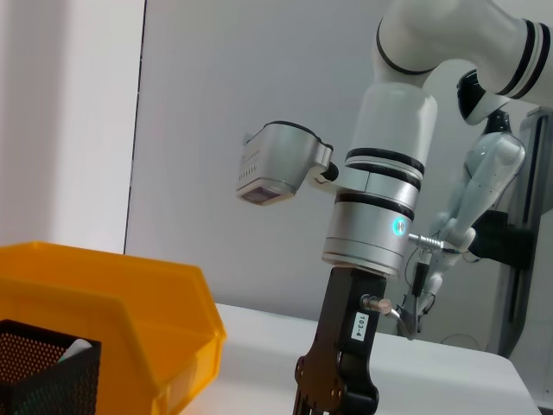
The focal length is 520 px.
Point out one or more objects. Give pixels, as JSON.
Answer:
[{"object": "pen holder", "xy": [43, 371]}, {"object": "trash can", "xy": [112, 293]}]

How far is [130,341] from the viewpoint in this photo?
0.367m

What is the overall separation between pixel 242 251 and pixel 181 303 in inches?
13.67

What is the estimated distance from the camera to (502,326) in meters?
1.884

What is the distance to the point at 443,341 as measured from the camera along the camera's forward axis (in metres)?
2.062

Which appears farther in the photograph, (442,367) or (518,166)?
(518,166)

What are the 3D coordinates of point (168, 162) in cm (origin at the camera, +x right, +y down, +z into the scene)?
(-16.4, -7.7, 84.7)

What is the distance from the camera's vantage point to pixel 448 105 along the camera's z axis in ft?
6.502

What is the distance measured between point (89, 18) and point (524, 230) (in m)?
1.589

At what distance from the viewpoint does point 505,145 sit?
170.4 cm

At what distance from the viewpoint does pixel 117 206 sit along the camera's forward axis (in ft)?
2.730

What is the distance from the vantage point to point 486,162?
1.746 m

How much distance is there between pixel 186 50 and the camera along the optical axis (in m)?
0.828

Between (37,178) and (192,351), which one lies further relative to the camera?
(37,178)

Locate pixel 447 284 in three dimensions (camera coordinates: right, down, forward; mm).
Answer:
(680, 290, 2041)

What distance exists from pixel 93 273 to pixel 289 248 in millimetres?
370

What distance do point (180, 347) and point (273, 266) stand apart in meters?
0.357

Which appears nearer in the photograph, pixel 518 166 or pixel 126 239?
pixel 126 239
